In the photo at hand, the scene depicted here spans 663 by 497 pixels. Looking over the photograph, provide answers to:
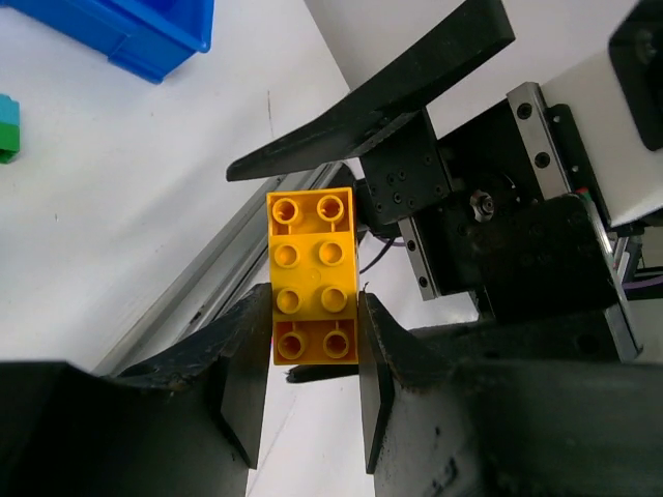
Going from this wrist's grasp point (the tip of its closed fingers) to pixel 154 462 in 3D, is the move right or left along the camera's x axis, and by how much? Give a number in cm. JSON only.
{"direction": "left", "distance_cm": 1.9}

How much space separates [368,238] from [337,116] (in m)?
0.541

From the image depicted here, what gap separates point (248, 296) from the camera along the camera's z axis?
5.15 inches

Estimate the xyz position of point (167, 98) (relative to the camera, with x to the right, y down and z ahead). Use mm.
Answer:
(-175, -164, 431)

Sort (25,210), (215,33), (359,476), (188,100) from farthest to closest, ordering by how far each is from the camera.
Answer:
(359,476) > (215,33) > (188,100) > (25,210)

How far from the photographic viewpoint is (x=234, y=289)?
1.531 ft

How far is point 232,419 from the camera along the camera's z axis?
8.6 centimetres

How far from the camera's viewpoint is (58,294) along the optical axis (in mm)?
321

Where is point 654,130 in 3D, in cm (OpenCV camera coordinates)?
(10.7, -4.0, 13.4)

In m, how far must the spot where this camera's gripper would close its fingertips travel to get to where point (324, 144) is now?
0.069

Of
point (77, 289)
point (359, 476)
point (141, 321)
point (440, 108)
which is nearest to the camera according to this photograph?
point (77, 289)

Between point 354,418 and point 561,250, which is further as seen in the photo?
point 354,418

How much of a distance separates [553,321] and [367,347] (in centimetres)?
8.0

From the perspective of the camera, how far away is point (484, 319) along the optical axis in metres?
0.172

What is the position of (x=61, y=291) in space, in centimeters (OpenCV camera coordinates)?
(-21.6, 3.1, 32.2)

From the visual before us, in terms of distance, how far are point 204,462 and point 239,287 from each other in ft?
1.350

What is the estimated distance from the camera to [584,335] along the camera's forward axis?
13.6 cm

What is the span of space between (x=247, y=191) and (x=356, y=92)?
0.355 metres

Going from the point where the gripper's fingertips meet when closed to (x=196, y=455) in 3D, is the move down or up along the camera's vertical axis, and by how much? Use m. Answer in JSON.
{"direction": "down", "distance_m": 0.016}

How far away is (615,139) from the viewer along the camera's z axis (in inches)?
5.63

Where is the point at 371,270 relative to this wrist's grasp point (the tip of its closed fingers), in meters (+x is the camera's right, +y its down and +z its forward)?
(0.074, 0.015, 0.546)

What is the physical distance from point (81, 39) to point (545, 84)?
0.392m

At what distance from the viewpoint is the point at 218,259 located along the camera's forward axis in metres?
0.458

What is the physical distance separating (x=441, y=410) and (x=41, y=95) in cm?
41.2

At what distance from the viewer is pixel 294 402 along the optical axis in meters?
0.506

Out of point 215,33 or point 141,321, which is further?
point 215,33

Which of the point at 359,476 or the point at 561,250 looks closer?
the point at 561,250
